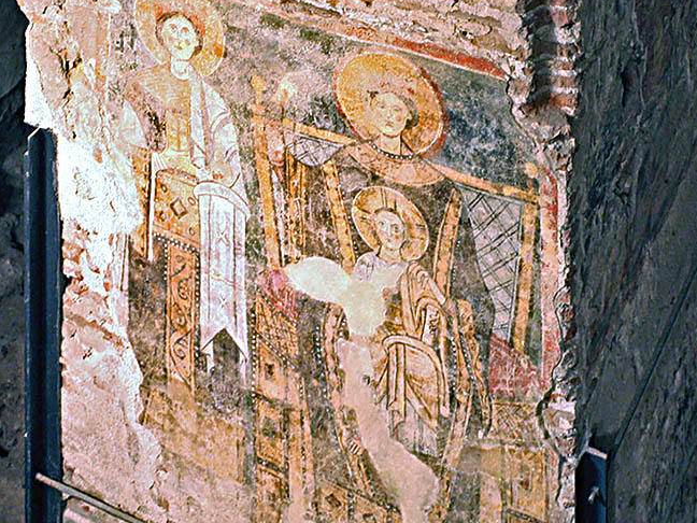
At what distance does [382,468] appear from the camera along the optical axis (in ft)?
11.3

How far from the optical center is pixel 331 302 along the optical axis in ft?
11.1

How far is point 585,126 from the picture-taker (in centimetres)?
294

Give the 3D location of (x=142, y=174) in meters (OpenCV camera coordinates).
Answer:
(-0.55, -0.23, 3.73)

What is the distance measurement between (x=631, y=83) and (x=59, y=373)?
1.95m

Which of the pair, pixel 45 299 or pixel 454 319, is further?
pixel 45 299

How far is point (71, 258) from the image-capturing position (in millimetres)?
4029

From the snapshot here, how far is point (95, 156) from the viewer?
3.84 meters

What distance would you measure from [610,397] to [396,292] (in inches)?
22.5

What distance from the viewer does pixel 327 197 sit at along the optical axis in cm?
331

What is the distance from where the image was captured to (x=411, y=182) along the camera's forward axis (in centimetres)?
314

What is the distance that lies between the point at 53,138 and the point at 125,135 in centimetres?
30

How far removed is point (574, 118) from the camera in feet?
9.45

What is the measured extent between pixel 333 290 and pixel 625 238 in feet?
2.33

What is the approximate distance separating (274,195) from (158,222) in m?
0.46

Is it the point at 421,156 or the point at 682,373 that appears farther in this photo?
the point at 682,373

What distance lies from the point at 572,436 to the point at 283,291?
2.76ft

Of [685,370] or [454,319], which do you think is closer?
[454,319]

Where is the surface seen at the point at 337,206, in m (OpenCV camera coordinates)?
(-0.03, -0.13, 3.29)

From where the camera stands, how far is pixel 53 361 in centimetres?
415

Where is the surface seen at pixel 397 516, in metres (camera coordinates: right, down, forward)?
(0.12, 0.64, 3.44)
